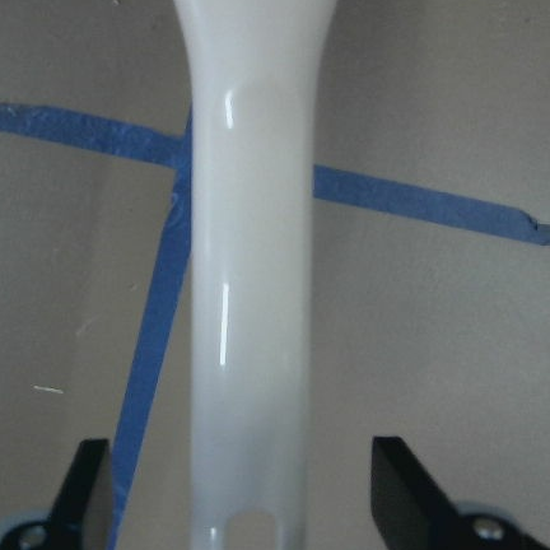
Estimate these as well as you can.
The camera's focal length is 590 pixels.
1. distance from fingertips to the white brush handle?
4.6 in
